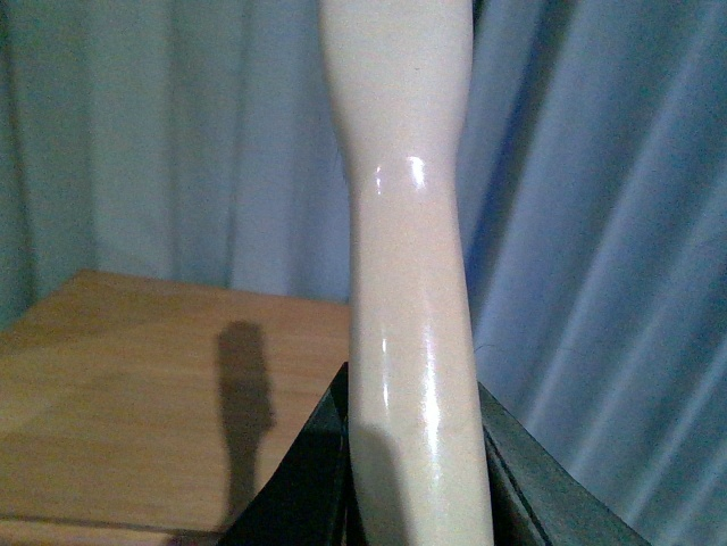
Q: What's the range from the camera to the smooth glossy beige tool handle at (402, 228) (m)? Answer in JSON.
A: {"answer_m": 0.085}
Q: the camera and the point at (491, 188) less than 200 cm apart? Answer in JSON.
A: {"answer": true}
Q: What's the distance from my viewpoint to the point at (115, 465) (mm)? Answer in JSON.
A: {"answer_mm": 378}
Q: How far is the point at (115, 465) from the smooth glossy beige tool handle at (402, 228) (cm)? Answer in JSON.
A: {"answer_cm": 40.1}
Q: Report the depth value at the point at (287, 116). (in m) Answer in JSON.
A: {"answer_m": 0.604}
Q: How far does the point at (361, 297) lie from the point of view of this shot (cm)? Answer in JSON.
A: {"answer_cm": 8.3}
